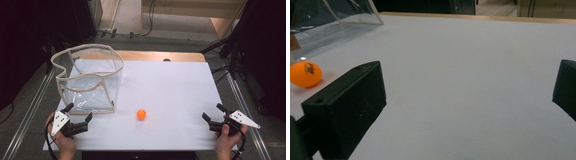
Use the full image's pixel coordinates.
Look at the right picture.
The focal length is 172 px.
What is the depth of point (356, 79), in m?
0.067
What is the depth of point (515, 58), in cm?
26.0
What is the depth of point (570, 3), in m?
1.238
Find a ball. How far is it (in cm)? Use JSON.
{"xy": [305, 74], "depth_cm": 24.9}
